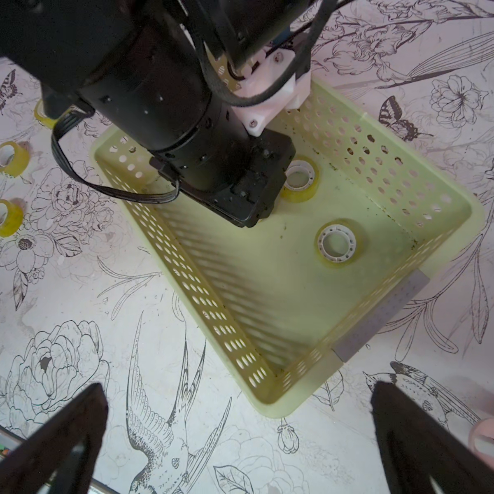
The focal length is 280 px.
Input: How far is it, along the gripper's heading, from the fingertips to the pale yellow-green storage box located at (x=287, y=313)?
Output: 16 cm
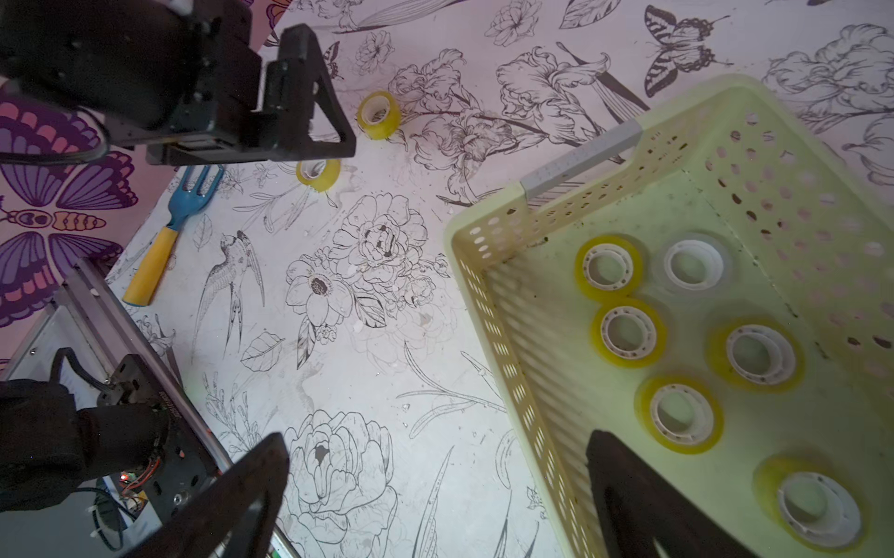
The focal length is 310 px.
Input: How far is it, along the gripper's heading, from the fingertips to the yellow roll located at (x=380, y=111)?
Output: 35 cm
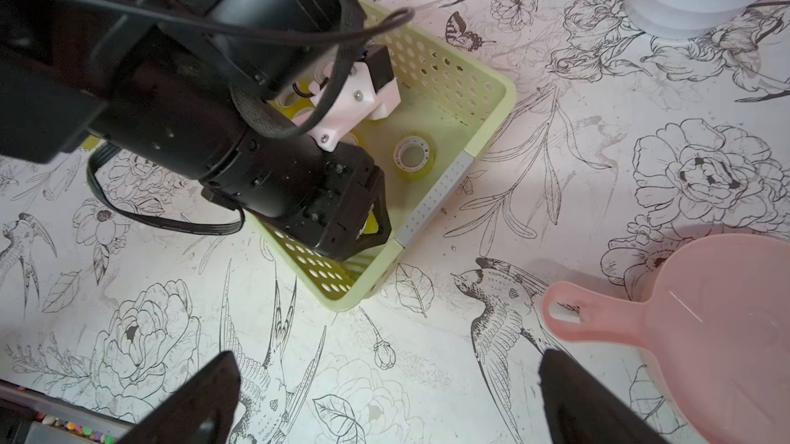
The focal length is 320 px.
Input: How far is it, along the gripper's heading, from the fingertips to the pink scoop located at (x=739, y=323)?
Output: 10 cm
